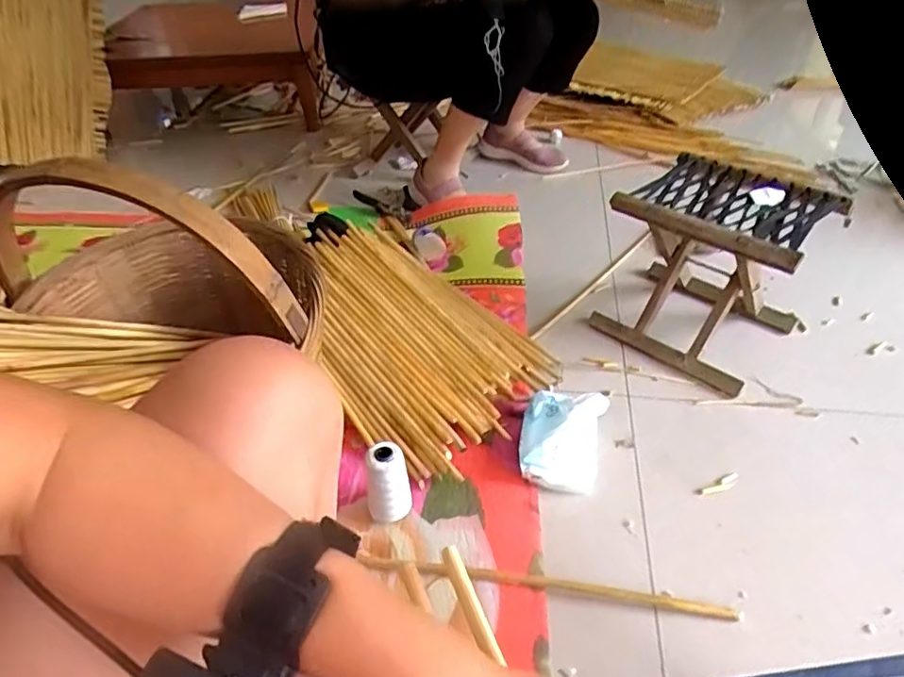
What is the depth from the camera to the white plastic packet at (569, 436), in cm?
83.8
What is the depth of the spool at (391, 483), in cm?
75.6
